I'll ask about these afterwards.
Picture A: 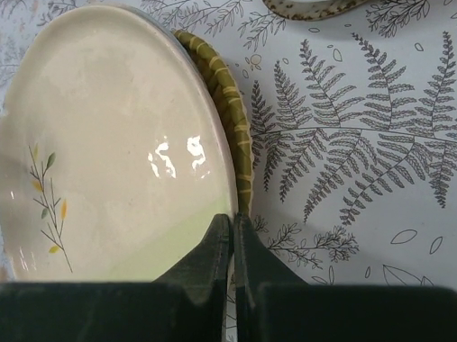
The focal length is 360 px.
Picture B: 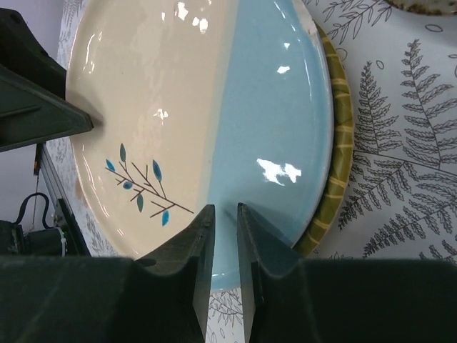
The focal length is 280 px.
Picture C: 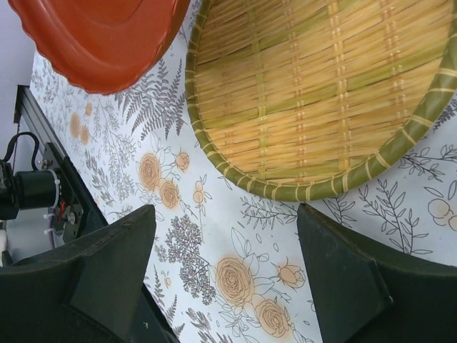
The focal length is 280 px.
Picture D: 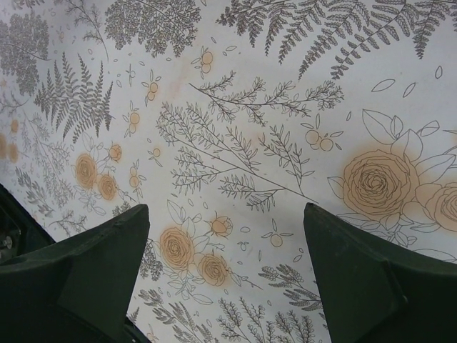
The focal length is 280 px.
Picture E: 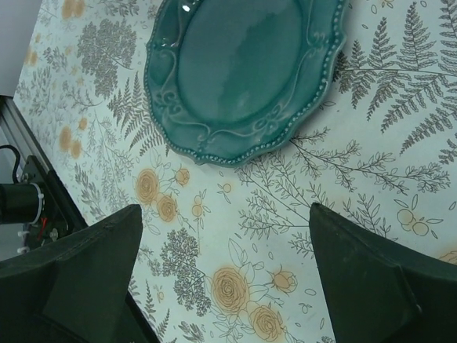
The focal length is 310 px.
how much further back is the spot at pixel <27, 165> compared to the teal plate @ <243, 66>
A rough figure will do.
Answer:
28 centimeters.
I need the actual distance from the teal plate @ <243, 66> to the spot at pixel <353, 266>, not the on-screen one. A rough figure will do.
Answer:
21 centimeters.
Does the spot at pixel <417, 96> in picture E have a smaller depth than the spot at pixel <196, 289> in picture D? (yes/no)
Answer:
Yes.
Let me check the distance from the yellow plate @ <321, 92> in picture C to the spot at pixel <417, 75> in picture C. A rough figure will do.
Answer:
5 centimeters.
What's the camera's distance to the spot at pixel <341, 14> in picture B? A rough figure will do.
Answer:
14 centimeters.
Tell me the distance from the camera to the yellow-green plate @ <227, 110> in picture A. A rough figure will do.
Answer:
15 centimeters.
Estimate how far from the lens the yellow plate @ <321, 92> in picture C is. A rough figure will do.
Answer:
17 centimeters.
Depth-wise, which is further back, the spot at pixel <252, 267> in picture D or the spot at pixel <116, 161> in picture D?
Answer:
The spot at pixel <116, 161> in picture D.
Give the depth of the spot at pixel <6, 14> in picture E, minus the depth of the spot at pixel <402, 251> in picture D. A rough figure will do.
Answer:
49 centimeters.
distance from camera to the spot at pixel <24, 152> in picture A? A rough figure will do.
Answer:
25 centimeters.
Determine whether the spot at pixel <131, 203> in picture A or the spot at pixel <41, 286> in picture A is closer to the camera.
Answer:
The spot at pixel <41, 286> in picture A.
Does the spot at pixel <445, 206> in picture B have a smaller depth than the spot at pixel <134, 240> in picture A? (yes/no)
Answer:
Yes.
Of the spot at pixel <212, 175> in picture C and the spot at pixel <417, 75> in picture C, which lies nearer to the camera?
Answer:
The spot at pixel <417, 75> in picture C.
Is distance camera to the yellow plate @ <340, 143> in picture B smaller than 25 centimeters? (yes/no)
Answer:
Yes.
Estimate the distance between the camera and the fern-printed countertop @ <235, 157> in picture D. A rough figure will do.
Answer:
21 centimeters.
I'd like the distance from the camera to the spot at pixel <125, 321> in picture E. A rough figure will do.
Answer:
35 centimeters.
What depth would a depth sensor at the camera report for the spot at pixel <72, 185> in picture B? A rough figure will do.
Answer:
49 centimeters.
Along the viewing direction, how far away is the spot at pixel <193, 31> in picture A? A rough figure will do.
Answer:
26 centimeters.
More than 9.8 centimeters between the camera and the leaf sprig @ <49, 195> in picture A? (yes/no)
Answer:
Yes.
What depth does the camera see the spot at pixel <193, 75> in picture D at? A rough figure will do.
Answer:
23 centimeters.
